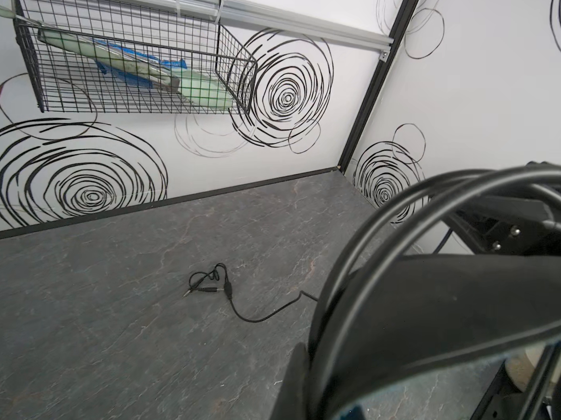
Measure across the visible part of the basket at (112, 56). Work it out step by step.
True span ≈ 40.3 cm
Edges: (18, 44), (254, 82)
Span in pixels = √((254 - 18)² + (82 - 44)²) = 239 px
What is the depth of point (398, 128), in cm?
85.0
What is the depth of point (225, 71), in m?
0.579
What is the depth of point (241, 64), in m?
0.595
